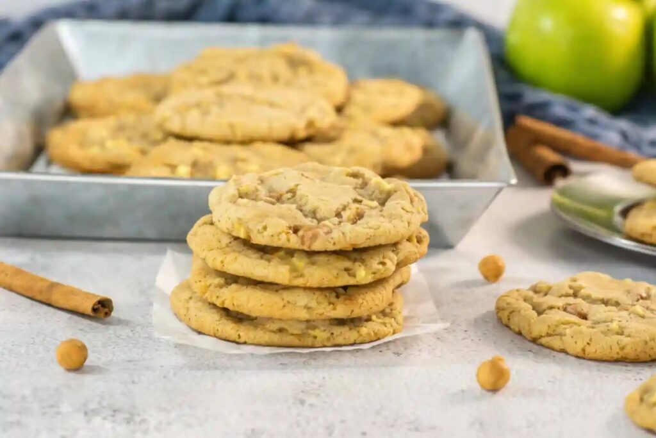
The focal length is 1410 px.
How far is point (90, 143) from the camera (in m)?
0.621
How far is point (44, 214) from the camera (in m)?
0.569
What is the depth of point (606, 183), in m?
0.631
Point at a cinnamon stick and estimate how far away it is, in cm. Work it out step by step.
Position in the image: (575, 143)
Endpoints: (515, 122), (639, 161)
Apparent size = sqrt((639 - 515)^2 + (161 - 122)^2) = 130 px
True size ≈ 6.3 cm
Distance from the camera = focal length * true size / apparent size = 1410 * 6.3 / 130 = 68.3 cm
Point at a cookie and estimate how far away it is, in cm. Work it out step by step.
Position in the image: (301, 260)
Endpoints: (189, 246), (421, 256)
Apparent size = sqrt((421 - 189)^2 + (256 - 246)^2) = 232 px
True size ≈ 8.0 cm
Distance from the camera = focal length * true size / apparent size = 1410 * 8.0 / 232 = 48.6 cm
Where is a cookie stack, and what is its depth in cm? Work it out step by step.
Position in the image: (302, 258)
Endpoints: (172, 292), (422, 230)
Apparent size = sqrt((422 - 172)^2 + (292 - 230)^2) = 258 px
True size ≈ 9.0 cm
Distance from the camera = focal length * true size / apparent size = 1410 * 9.0 / 258 = 49.2 cm
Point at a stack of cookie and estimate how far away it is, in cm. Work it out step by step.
Position in the image: (250, 115)
Endpoints: (50, 132), (443, 115)
Apparent size = sqrt((443 - 50)^2 + (132 - 115)^2) = 393 px
True size ≈ 17.4 cm
Distance from the camera = focal length * true size / apparent size = 1410 * 17.4 / 393 = 62.4 cm
